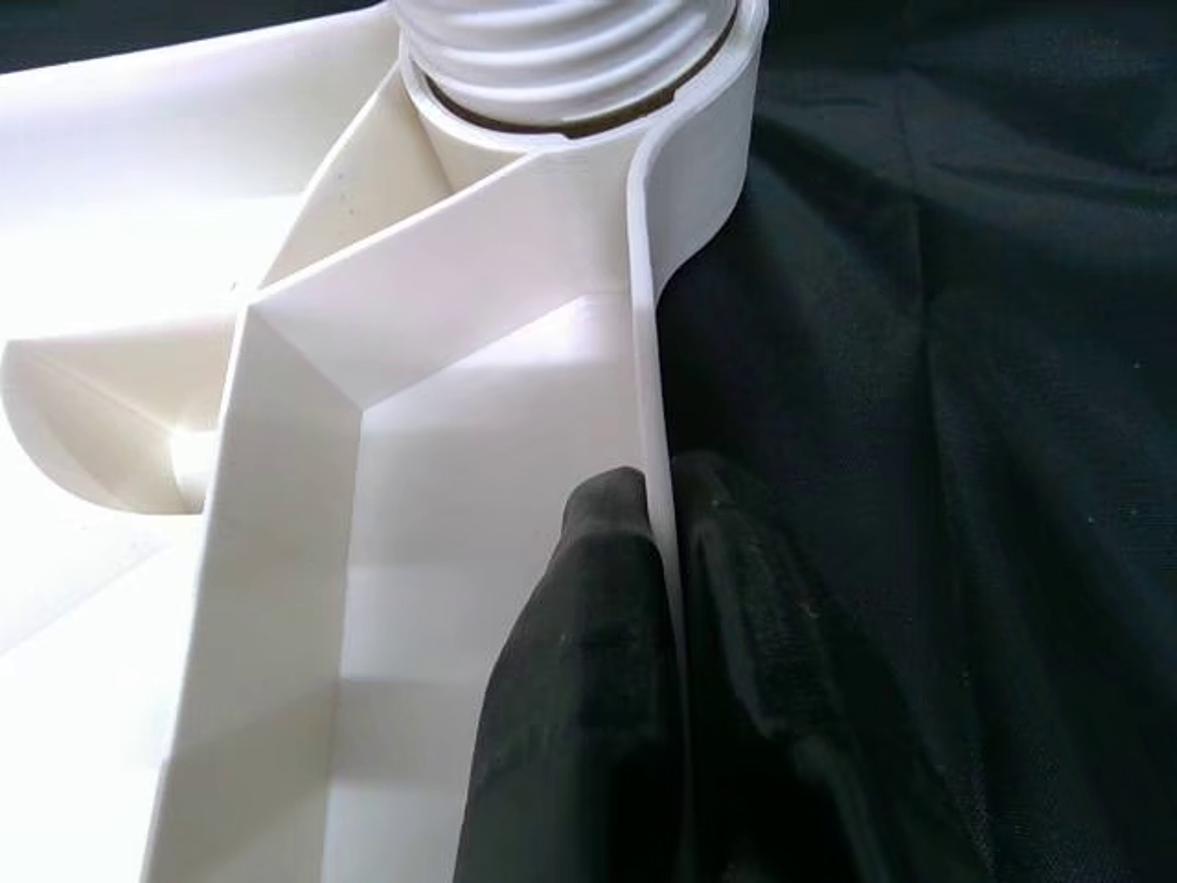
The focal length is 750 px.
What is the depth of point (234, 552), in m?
0.107
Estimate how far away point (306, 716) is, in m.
0.115
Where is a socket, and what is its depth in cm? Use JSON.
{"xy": [569, 72], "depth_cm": 9.9}
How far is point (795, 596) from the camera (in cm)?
6.4
